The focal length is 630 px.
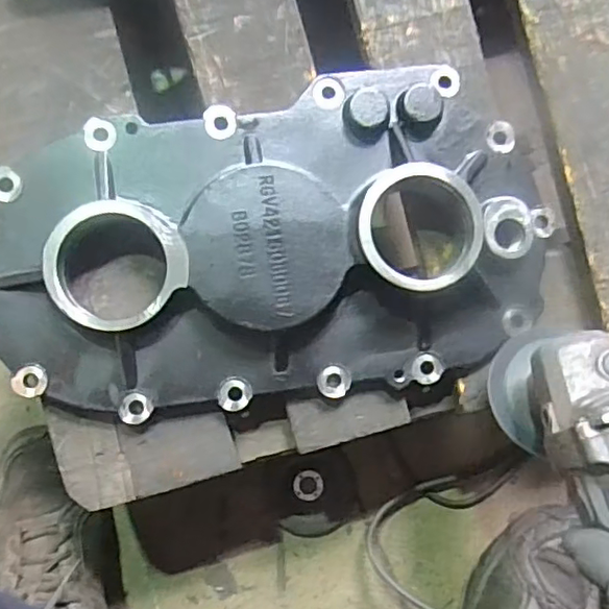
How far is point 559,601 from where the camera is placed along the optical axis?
546 millimetres

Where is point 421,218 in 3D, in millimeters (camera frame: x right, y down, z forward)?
(89, -65, 490)

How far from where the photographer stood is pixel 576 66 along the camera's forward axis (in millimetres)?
499

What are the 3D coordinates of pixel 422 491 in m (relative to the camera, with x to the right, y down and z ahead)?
(0.112, 0.177, 0.591)

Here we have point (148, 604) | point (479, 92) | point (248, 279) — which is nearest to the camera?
point (248, 279)

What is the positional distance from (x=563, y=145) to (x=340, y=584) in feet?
1.423

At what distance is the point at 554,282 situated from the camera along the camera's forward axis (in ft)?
1.674

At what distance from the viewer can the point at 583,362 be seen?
38.6 centimetres

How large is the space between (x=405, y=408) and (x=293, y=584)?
0.784 feet

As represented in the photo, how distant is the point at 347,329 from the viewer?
0.460m

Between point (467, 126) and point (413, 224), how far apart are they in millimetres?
80

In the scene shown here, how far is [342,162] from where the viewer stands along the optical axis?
0.465m

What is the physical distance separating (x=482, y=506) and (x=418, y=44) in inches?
16.54

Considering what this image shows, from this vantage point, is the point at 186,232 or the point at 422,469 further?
the point at 422,469

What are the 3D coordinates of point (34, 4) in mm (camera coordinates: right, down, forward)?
(-188, -208, 454)

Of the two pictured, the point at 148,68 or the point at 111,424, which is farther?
the point at 148,68

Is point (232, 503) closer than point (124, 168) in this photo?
No

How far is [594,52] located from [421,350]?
0.265 meters

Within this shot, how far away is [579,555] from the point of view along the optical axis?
34.3 cm

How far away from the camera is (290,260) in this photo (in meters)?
0.436

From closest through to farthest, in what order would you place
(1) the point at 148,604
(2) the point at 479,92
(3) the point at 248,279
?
(3) the point at 248,279 → (2) the point at 479,92 → (1) the point at 148,604

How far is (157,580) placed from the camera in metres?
0.584

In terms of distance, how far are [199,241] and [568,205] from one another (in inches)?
11.28
